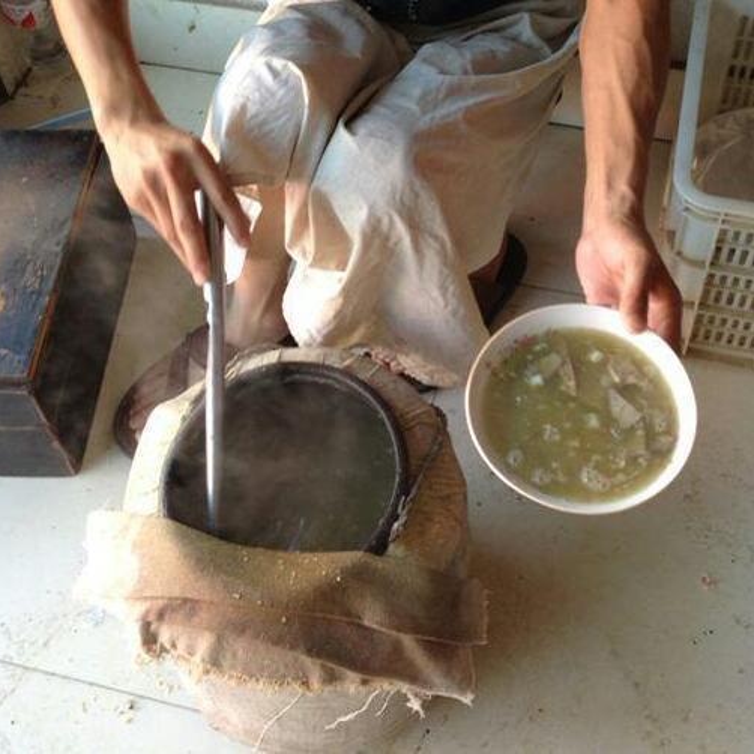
> is the camera less than 250 centimetres away from the dark pot opening
Yes.
> Using depth, how far is the bowl of soup at (580, 409) from the burlap sack at (299, 604)? Round it. Don't use digits.
Twenty-eight centimetres.
> Camera-to-burlap sack range? Round it. Don't use digits.
One hundred five centimetres.
> The long metal rod — depth? Round it. Don't use digits.
One hundred eleven centimetres.
> Length of the straight line joining the white ceramic bowl at (603, 325) and the dark pot opening at (296, 461)? Round it. Don't use digits.
Twenty-seven centimetres.
